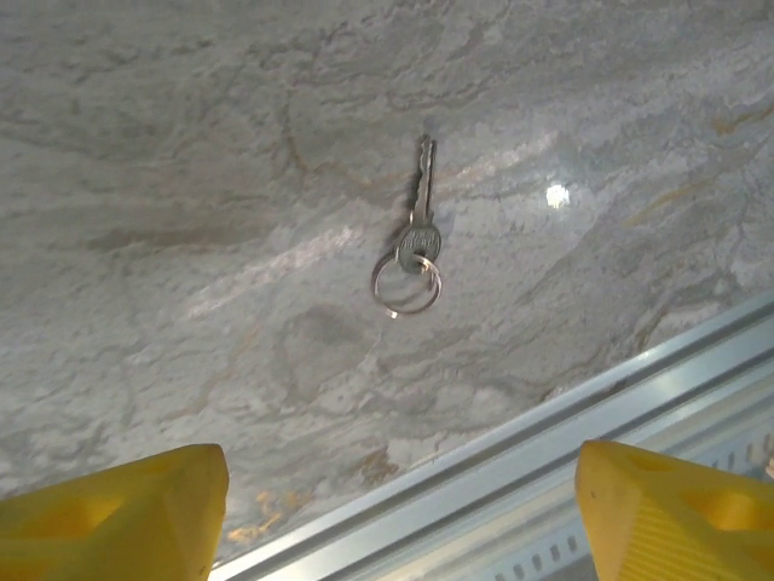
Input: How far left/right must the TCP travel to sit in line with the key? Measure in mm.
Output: right by 6 mm
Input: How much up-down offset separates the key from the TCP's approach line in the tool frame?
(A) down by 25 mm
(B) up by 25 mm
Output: (B) up by 25 mm
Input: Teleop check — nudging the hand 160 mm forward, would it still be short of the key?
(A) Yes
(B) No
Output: (B) No
